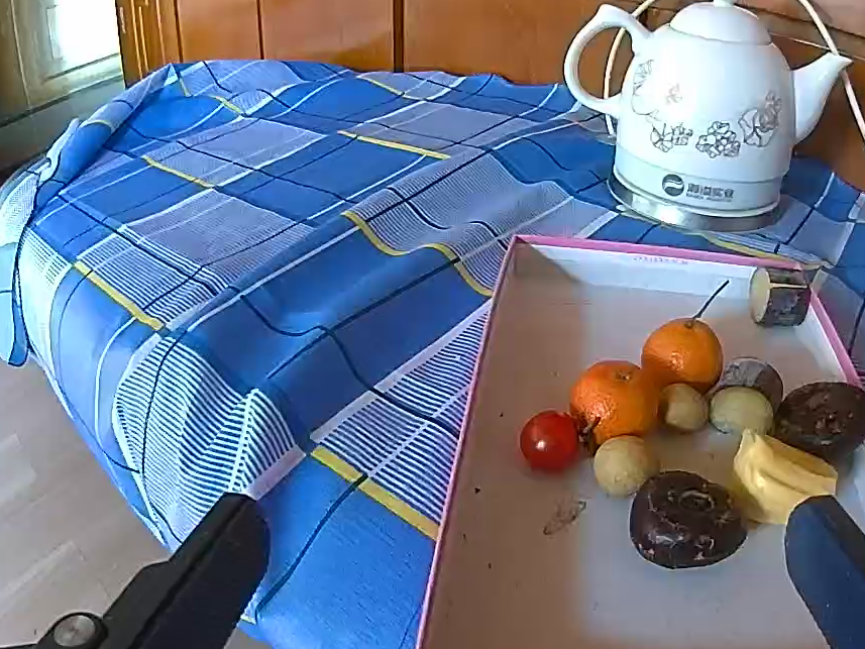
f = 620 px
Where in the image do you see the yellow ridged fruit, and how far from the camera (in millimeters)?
(779, 473), 227 mm
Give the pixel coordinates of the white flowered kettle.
(708, 115)
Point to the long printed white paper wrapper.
Not in this picture.
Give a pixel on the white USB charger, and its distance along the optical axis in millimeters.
No white USB charger in this image.
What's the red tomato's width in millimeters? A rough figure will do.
27 mm.
